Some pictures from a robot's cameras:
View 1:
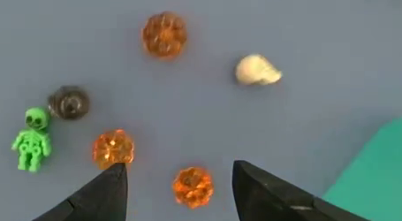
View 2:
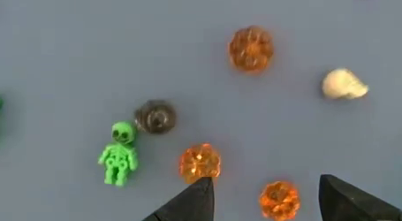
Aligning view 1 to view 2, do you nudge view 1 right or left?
right
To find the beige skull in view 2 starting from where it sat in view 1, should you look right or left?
right
